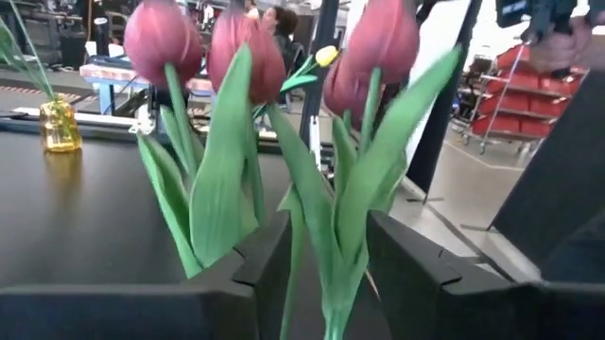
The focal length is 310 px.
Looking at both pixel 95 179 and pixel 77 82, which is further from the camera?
pixel 77 82

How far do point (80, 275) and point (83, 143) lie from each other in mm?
448

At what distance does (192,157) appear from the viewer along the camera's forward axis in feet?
0.40

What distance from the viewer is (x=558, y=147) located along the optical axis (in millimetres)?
1982

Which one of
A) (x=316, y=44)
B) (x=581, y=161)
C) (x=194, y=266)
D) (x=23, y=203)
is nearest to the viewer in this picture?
(x=194, y=266)

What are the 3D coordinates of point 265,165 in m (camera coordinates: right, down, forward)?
(-0.094, -0.016, 0.734)

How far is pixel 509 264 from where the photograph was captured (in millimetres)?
2014

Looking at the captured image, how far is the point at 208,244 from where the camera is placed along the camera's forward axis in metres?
0.12

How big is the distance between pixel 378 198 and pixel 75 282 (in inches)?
14.61

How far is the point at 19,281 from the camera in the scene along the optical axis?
0.33 metres

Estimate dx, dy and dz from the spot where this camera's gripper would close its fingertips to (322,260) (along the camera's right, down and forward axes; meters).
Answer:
(-0.002, 0.021, 0.030)

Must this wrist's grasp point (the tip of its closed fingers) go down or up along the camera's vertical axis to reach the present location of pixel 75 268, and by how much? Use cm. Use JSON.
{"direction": "down", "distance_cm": 9.4}

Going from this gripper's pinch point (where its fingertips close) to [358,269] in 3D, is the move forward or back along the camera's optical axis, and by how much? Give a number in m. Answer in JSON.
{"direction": "forward", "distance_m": 0.031}

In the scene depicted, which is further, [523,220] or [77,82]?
[77,82]

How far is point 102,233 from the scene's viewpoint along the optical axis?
419mm

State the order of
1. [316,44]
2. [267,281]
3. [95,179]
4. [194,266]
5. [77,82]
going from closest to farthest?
1. [267,281]
2. [194,266]
3. [95,179]
4. [316,44]
5. [77,82]

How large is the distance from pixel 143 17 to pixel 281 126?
0.07 metres

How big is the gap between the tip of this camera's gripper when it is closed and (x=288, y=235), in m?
0.03

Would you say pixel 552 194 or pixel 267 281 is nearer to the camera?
pixel 267 281

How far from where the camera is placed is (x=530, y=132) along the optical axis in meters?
4.27

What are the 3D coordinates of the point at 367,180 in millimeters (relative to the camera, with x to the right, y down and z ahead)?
(27, 3, 130)

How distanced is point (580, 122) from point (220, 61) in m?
2.45

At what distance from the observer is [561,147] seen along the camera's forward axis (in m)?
1.96

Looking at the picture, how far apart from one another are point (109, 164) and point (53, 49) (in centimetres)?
569.3

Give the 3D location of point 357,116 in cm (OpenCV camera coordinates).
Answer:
(2.5, -2.6, 14.4)

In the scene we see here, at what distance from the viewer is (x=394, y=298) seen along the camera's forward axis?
0.264ft

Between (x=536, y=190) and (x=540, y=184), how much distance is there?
46 mm
